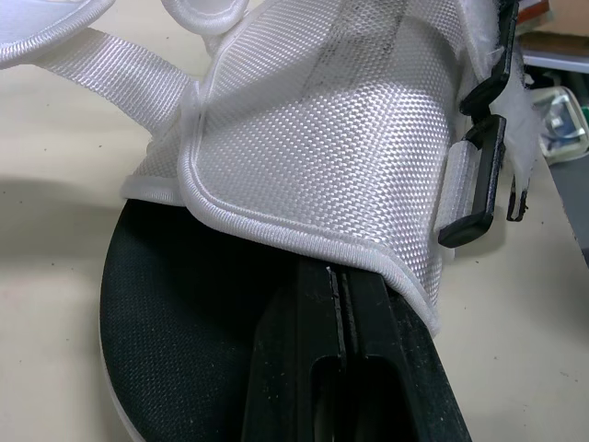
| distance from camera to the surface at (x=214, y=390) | 8.5 cm |
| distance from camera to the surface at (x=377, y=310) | 6.3 cm |
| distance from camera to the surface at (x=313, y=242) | 7.2 cm |
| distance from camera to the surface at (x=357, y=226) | 7.4 cm |
